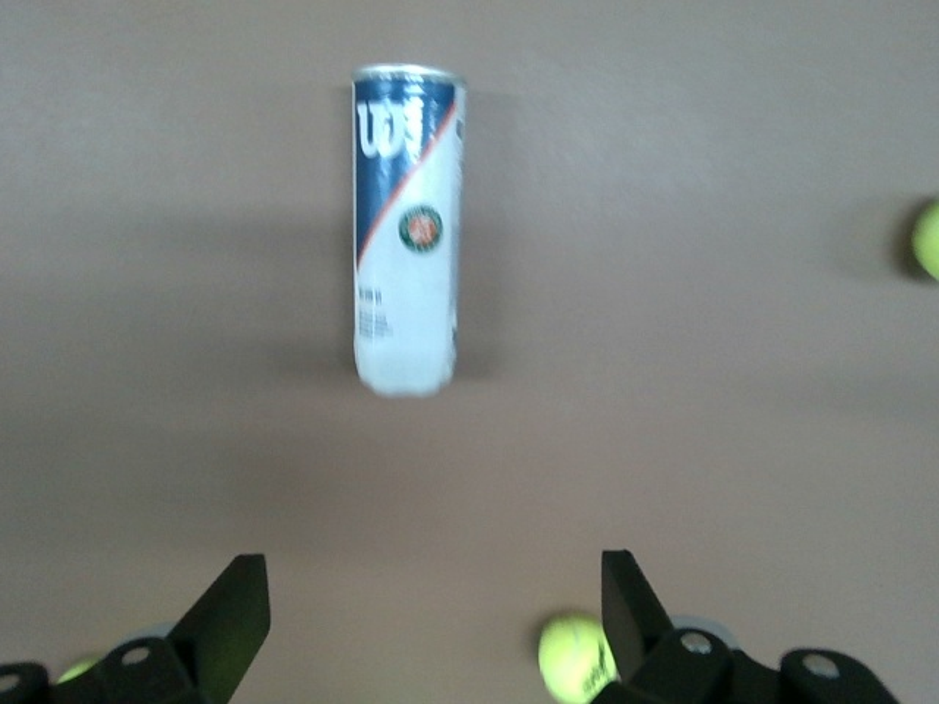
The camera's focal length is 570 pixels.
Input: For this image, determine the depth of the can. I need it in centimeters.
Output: 33.7 centimetres
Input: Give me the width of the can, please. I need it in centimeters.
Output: 6.9 centimetres
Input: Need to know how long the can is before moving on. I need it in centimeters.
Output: 20.9 centimetres
